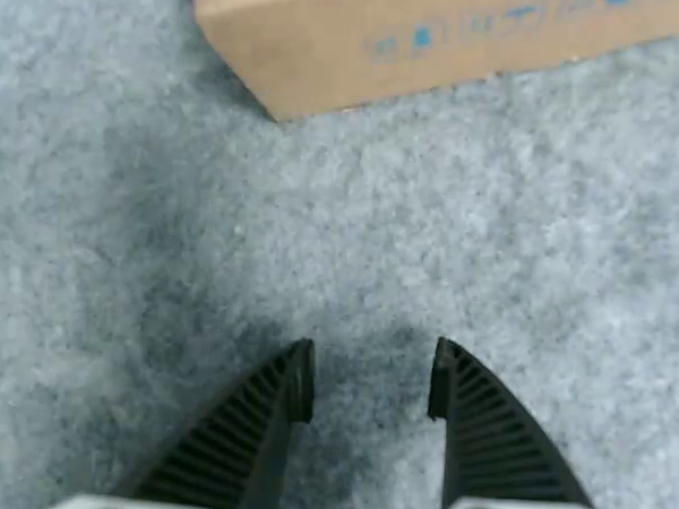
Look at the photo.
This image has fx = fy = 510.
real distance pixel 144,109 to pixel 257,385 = 11 cm
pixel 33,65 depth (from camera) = 19 cm
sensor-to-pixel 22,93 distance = 19 cm
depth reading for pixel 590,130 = 15 cm
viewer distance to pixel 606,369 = 14 cm
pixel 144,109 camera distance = 18 cm
